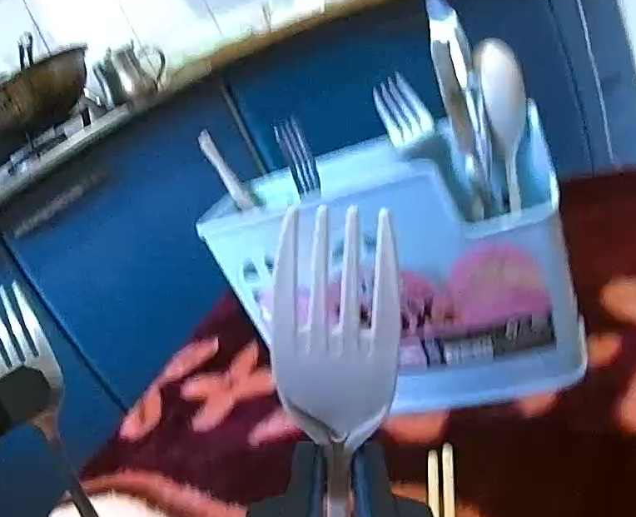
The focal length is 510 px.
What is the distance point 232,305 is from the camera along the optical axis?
53.6 centimetres

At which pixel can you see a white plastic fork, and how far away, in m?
(336,379), 0.119 m

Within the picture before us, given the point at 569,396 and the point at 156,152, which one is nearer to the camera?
the point at 569,396

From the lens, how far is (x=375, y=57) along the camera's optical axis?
2.744 feet

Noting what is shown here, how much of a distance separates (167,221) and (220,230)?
0.465 metres

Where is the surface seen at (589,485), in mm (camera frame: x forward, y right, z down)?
(183, 119, 96)

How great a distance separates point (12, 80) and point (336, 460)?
803mm

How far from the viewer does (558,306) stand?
236 millimetres

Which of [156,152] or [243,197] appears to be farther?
[156,152]

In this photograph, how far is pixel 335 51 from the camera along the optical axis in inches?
31.39

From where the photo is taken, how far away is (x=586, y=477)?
188 millimetres

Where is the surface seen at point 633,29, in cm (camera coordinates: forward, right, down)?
(122.0, 92.8, -73.1)

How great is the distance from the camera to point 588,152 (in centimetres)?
119.3

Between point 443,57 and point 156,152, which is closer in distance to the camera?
point 443,57

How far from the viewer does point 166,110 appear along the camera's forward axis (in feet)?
2.250

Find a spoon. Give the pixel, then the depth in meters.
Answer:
(501, 85), 0.238 meters

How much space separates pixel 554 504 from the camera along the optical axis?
18.5 cm

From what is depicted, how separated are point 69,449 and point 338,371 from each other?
727mm

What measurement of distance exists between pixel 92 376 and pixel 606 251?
0.674 metres
